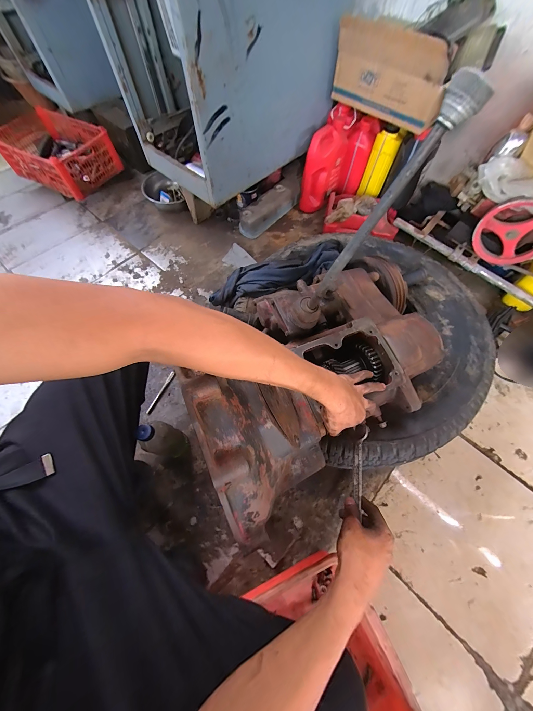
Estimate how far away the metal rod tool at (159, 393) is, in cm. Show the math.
Edges: (174, 371), (147, 415)
Physical size across the view ≈ 15.7 cm
Size in pixels = √((174 − 147)² + (415 − 371)²) = 52 px
Focal length ≈ 250 px
Depth = focal length × physical size ÷ size in pixels = 250 × 15.7 ÷ 52 = 75.5 cm
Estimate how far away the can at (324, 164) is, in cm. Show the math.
Edges: (340, 103), (308, 213)
Physical size across the view ≈ 47.5 cm
Size in pixels = √((340 − 308)² + (213 − 103)²) = 115 px
Depth = focal length × physical size ÷ size in pixels = 250 × 47.5 ÷ 115 = 103.3 cm
